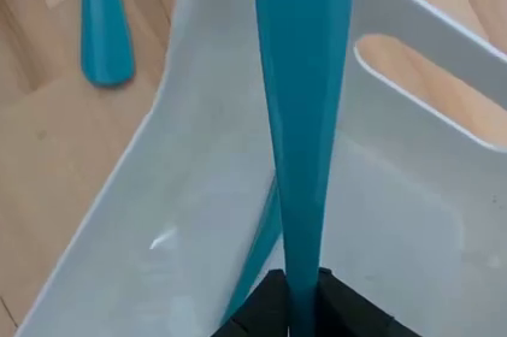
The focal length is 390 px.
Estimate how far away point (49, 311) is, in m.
0.15
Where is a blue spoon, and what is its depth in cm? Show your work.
Position in the image: (106, 41)
Endpoints: (81, 42), (130, 42)
Size in pixels = 130 - 81 = 49 px
Actual size ~ 1.9 cm
Distance = focal length * actual size / size in pixels = 390 * 1.9 / 49 = 15.1 cm
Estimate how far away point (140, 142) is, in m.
0.16
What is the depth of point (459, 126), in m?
0.17
